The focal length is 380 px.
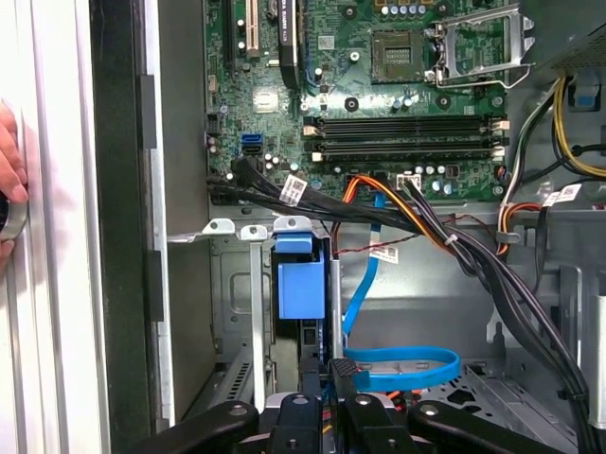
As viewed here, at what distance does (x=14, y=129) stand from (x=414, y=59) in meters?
0.355

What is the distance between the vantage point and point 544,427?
0.234 meters

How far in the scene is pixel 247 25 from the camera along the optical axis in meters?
0.296

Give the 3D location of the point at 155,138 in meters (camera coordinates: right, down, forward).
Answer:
(-0.064, -0.041, 0.164)

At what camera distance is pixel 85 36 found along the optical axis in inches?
13.09

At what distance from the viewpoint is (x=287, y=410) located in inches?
4.31

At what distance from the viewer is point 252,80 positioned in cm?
31.1

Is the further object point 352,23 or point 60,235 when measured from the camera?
point 60,235

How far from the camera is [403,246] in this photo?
331mm

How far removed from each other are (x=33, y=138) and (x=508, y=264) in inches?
16.56

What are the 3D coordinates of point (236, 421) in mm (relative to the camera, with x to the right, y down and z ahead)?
(-17, 51, 100)

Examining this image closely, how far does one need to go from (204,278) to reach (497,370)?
26.4 centimetres

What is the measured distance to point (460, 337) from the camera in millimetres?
332

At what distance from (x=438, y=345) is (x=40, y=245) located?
374mm

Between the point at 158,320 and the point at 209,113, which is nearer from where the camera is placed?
the point at 158,320

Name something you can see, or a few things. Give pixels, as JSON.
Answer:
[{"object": "blue cable", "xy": [401, 382]}]

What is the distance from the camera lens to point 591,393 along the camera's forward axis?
0.172 m
